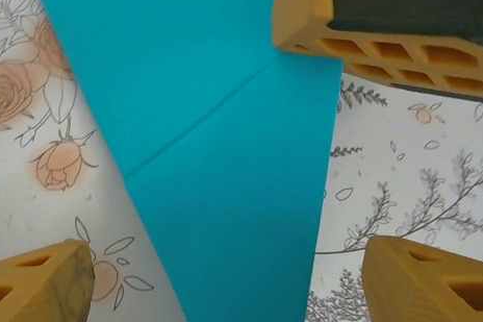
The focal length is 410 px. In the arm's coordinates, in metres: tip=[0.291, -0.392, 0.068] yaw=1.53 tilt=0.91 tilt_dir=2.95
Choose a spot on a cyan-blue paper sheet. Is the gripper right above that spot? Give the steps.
Cyan-blue paper sheet: at (215, 121)
Spot straight below the gripper: (208, 269)
Error right in the image ~ 0.000 m
Error up in the image ~ 0.042 m
Image right, in the arm's axes = (cos(yaw), sin(yaw)) = (cos(1.53), sin(1.53)) = (0.041, 0.999)
Image up, in the arm's axes = (-sin(yaw), cos(yaw)) = (-0.999, 0.041)
Move = error right * image right + error up * image up = 0.000 * (0.041, 0.999) + 0.042 * (-0.999, 0.041) = (-0.042, 0.002) m
New position = tip + move = (0.291, -0.392) + (-0.042, 0.002) = (0.249, -0.390) m
Distance to move = sqrt((-0.042)**2 + 0.002**2) = 0.042 m
Lined up (within 0.02 m)? 0.042 >= 0.02, so no
